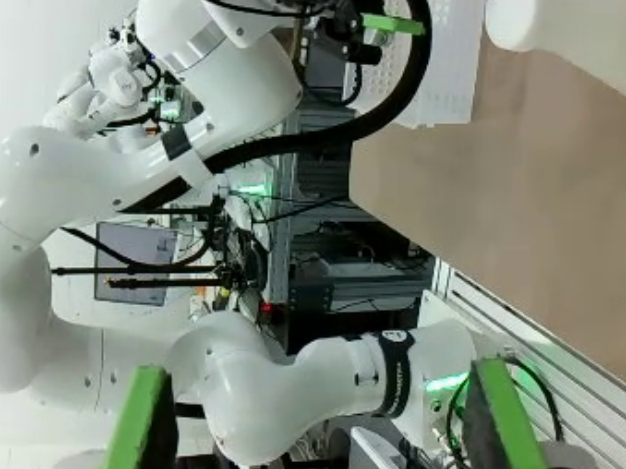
The point at column 239, row 233 lies at a distance from the flask at column 619, row 30 of about 1871 millimetres.
Measured from the camera, the point at column 434, row 128 is 800 millimetres away.
The distance from the camera to the point at column 617, row 270 is 518 millimetres.
From the viewpoint of this photo, the flask at column 619, row 30 is 375 millimetres away.
